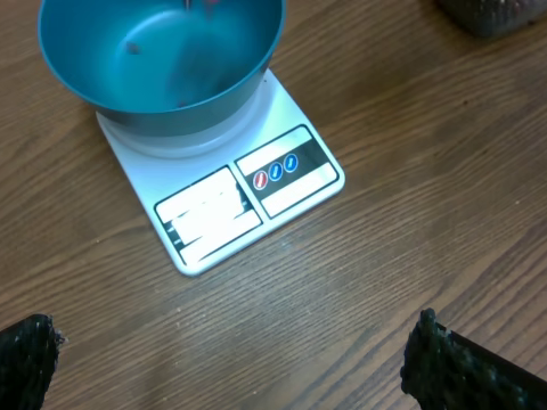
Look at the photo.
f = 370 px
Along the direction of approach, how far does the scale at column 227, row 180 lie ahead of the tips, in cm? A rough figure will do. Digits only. 20
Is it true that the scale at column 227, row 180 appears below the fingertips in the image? no
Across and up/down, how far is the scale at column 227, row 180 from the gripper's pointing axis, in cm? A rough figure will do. 1 left, 4 down
